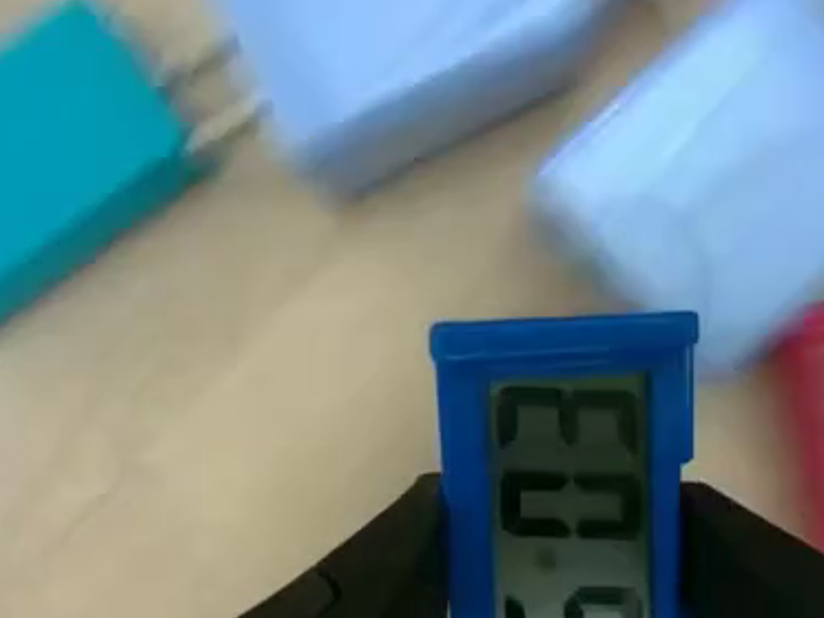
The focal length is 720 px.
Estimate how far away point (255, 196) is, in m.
0.145
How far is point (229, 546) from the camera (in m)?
0.145
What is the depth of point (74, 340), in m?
0.146
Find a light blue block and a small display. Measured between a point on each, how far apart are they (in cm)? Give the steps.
Light blue block: at (34, 158), depth ≈ 12.8 cm
Small display: at (565, 421), depth ≈ 9.1 cm
Gap across the image ≈ 10.3 cm
Depth gap = 12.8 - 9.1 = 3.7 cm
Straight-line distance = sqrt(gap across the image^2 + depth gap^2) = sqrt(10.3^2 + 3.7^2) = 10.9 cm
